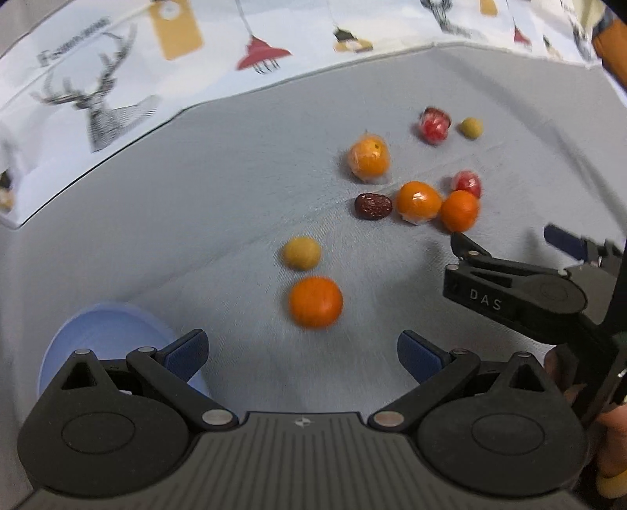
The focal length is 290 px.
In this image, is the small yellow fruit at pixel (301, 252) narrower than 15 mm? no
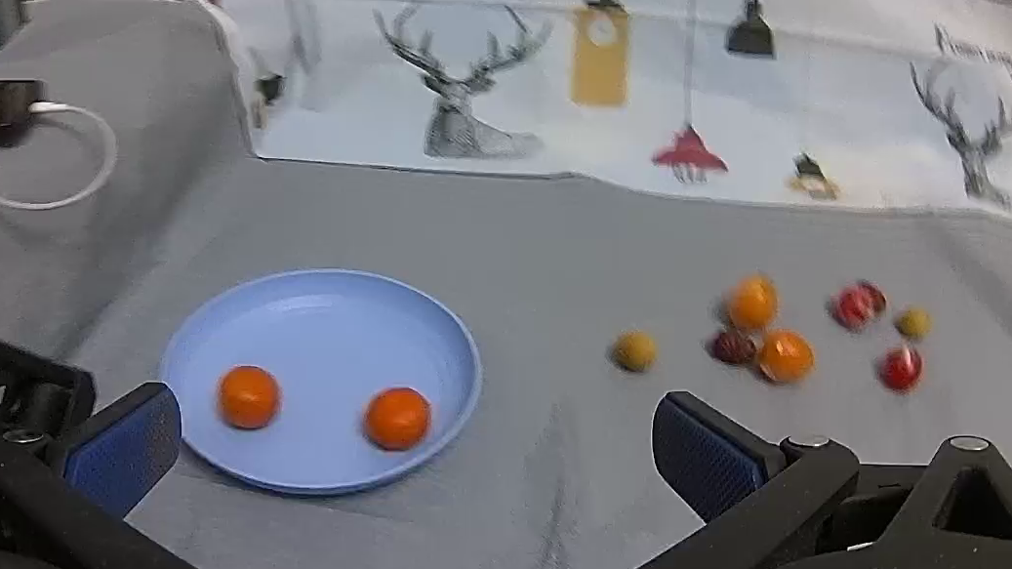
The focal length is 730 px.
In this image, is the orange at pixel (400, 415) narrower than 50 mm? yes
